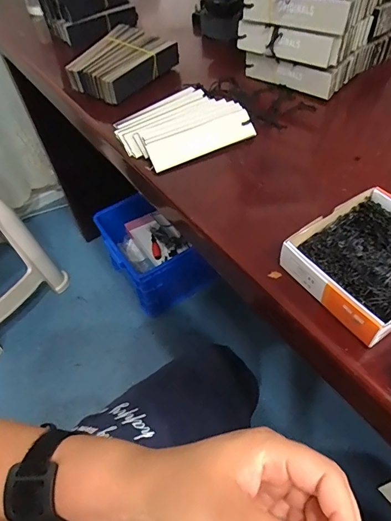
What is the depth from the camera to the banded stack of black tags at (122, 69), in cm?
54.7
